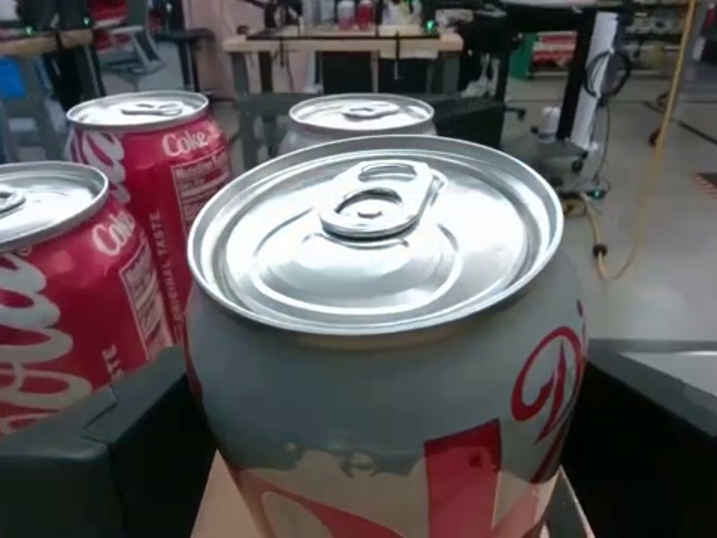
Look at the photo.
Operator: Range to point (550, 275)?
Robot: About 2.9 inches
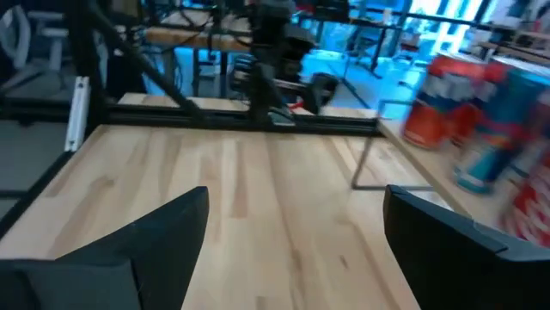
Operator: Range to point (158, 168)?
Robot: About 20.7 inches
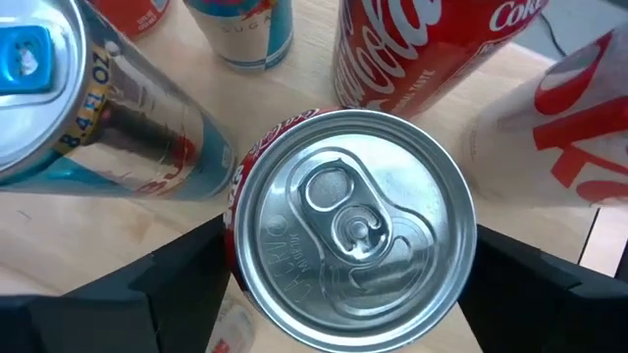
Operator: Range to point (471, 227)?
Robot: About 3.1 inches
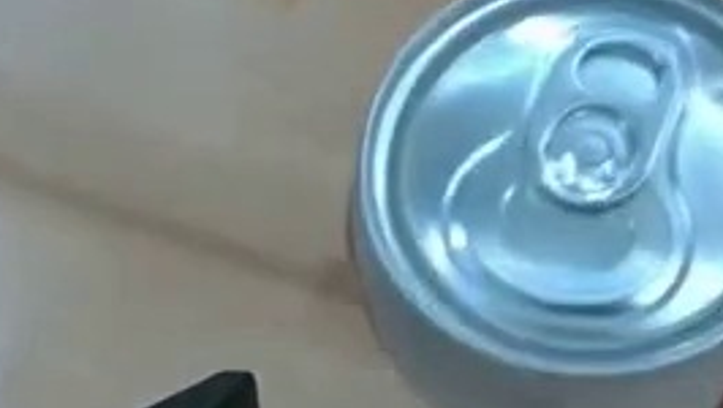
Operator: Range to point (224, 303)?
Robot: About 9.6 inches
